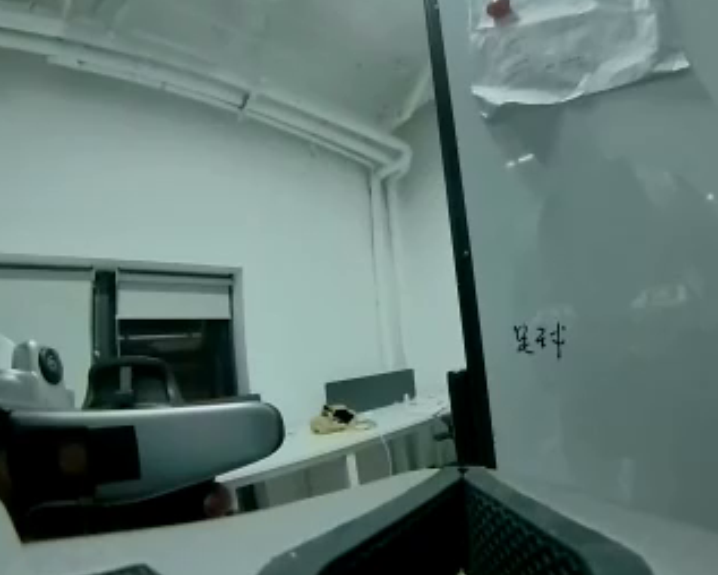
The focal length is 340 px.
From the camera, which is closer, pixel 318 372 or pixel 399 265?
pixel 318 372

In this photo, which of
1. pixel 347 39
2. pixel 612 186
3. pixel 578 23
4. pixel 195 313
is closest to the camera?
pixel 612 186

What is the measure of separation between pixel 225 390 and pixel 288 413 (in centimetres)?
45.4

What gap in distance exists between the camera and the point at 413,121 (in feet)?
10.540

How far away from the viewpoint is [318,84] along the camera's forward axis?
9.542 feet

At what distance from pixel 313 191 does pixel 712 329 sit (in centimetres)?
290.5

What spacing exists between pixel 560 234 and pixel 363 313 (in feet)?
8.540

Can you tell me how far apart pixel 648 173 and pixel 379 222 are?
9.737ft

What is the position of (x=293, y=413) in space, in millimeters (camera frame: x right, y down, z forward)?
(-466, 833, 2281)

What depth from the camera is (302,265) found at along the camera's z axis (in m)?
2.663

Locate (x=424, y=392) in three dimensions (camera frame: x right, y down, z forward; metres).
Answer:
(0.530, 0.897, 2.781)

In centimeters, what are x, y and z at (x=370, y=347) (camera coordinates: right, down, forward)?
(8.2, 48.5, 277.9)

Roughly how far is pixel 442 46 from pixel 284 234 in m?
2.359

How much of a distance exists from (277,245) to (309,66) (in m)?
1.655

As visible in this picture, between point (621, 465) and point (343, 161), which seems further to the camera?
point (343, 161)

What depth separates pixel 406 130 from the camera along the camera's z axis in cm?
326.9

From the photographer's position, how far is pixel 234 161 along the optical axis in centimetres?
251.5

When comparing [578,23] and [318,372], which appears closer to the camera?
[578,23]

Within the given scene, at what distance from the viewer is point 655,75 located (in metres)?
0.188

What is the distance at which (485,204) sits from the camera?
0.311 m

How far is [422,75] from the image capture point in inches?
107.99

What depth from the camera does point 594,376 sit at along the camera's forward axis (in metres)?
0.221

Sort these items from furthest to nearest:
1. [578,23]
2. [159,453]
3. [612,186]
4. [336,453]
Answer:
[336,453] > [578,23] > [612,186] > [159,453]
